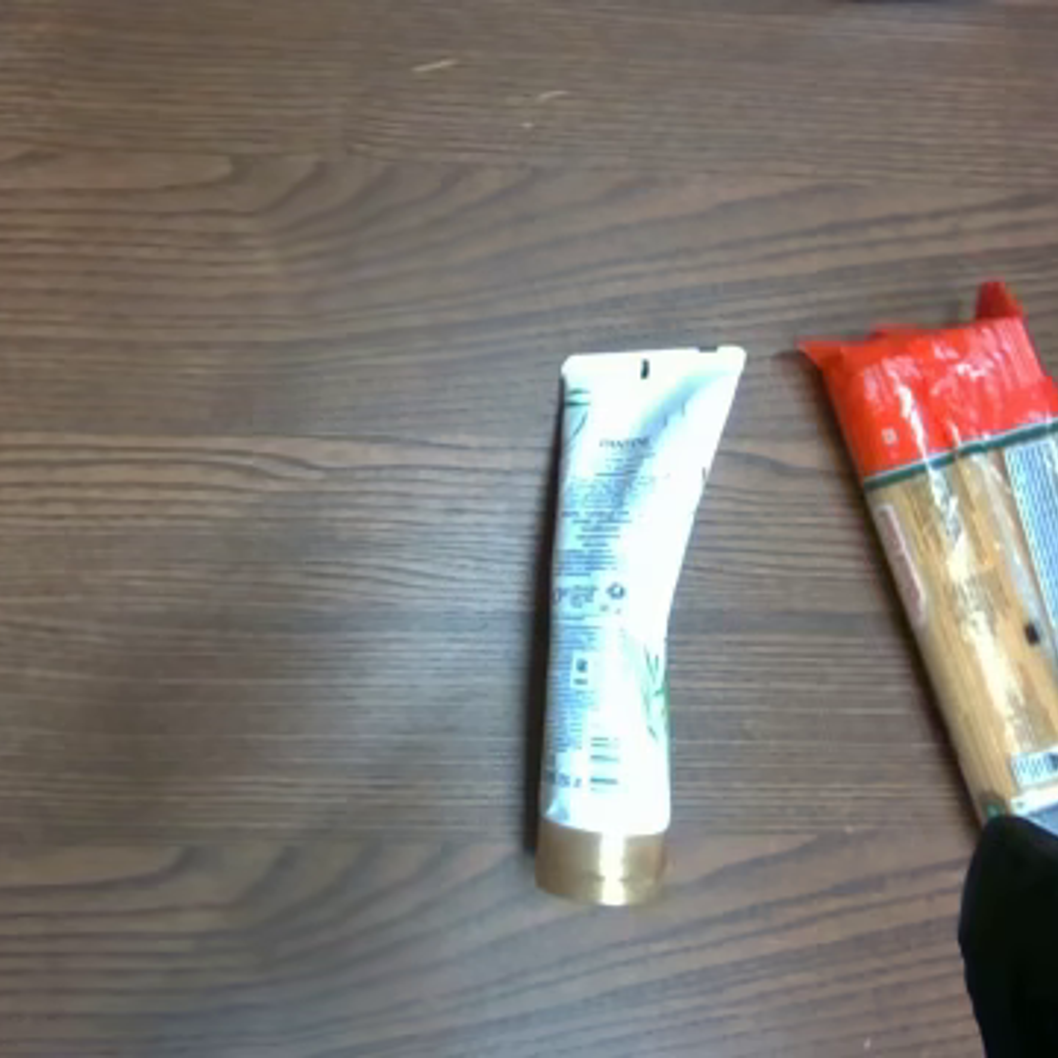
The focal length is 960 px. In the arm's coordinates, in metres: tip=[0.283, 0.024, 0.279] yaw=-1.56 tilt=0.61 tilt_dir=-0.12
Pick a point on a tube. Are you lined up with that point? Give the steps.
Tube: at (648, 398)
Where the gripper would land if lowered straight down: (377, 726)
Offset right in the picture ≈ 0.102 m
Offset up in the picture ≈ 0.128 m
Picture right, in the arm's axes = (cos(yaw), sin(yaw)) = (cos(-1.56), sin(-1.56)) = (0.011, -1.000)
Picture up, in the arm's axes = (-sin(yaw), cos(yaw)) = (1.000, 0.011)
Move = offset right · picture right + offset up · picture up = 0.102 · (0.011, -1.000) + 0.128 · (1.000, 0.011) = (0.129, -0.101) m
Target = tip + move = (0.283, 0.024) + (0.129, -0.101) = (0.412, -0.077) m
Length of the move = √(0.129² + (-0.101)²) = 0.164 m
Lined up (within 0.02 m)? 0.164 ≥ 0.02, so no
